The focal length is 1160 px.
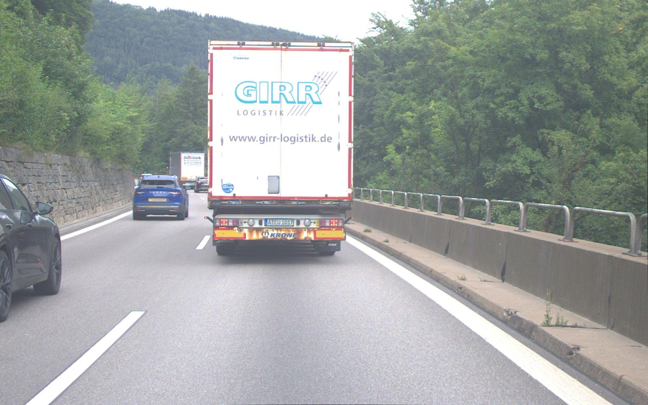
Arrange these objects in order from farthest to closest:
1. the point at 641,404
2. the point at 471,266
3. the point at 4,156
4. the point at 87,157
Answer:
the point at 87,157 > the point at 4,156 > the point at 471,266 > the point at 641,404

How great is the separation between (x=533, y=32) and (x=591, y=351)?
1345 inches

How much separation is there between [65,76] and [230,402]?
3451 centimetres

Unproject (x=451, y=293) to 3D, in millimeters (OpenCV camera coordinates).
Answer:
(1771, 1290, 15801)

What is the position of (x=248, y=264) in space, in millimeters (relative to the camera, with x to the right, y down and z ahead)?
(-1350, 1197, 21232)

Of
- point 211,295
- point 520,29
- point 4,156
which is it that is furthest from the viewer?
point 520,29

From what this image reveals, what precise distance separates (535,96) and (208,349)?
29.5 meters

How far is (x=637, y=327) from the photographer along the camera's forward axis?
10.3 meters

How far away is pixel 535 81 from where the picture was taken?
39505mm

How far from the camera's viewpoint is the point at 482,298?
14.4 m

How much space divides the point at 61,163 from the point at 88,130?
7323mm

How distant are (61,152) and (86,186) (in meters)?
4.30

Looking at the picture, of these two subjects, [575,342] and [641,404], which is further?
[575,342]

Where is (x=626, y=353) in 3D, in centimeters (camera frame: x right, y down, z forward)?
(253, 128, 961)

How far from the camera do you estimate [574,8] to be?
38025mm

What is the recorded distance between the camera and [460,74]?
41767 millimetres

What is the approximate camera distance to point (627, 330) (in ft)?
34.2

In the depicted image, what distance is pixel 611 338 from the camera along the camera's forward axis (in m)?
10.7

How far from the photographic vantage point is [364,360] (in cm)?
995

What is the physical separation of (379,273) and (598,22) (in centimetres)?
2043

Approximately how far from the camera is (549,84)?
126ft

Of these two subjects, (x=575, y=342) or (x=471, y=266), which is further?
(x=471, y=266)

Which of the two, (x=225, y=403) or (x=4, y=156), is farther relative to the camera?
(x=4, y=156)
